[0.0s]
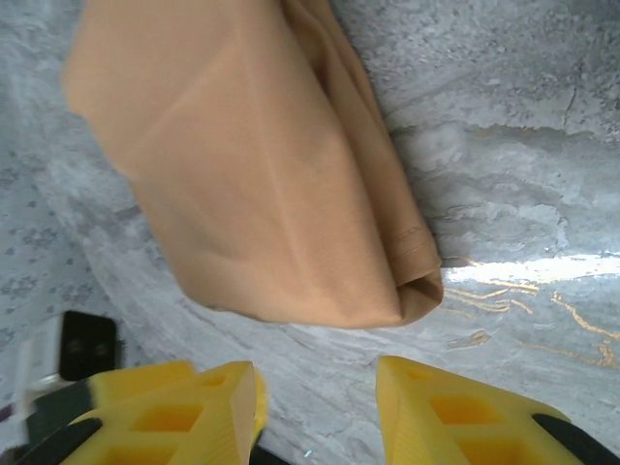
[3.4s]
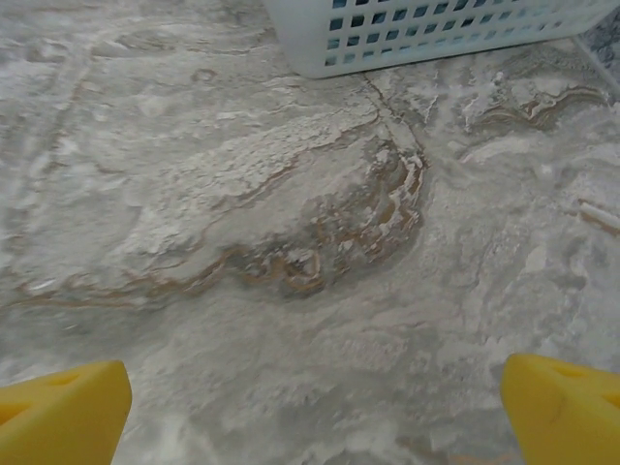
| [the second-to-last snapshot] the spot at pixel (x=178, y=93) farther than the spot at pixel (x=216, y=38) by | 1.2 in |
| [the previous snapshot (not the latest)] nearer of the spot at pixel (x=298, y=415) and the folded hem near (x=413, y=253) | the folded hem near (x=413, y=253) |
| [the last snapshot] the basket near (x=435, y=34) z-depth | 7.8 in |
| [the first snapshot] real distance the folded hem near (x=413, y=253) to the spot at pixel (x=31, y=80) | 17.3 in |
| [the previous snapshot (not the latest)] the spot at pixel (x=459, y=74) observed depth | 4.8 in |
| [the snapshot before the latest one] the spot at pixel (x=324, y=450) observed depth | 13.7 in |
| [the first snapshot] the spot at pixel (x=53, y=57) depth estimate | 12.7 in |
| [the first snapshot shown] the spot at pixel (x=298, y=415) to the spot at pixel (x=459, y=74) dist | 12.8 in |
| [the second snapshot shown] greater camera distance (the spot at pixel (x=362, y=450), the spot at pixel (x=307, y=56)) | the spot at pixel (x=307, y=56) |
